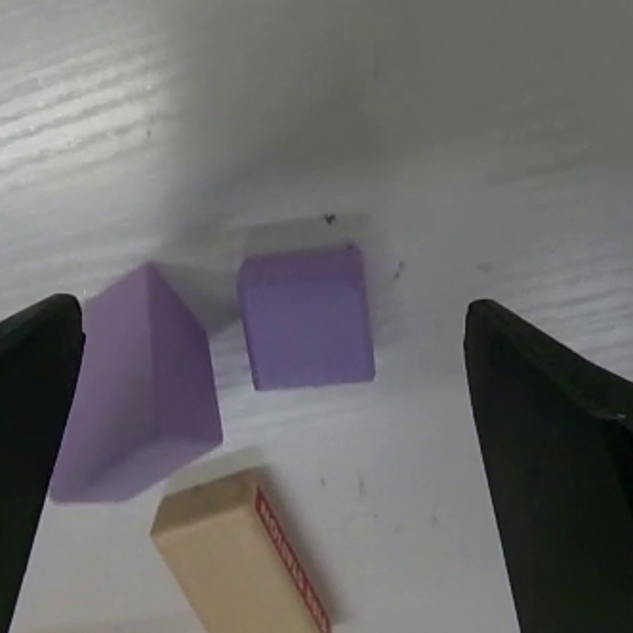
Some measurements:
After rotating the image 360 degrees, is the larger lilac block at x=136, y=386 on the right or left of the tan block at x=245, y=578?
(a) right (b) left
b
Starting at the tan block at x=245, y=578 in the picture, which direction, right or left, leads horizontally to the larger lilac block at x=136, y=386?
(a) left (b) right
a
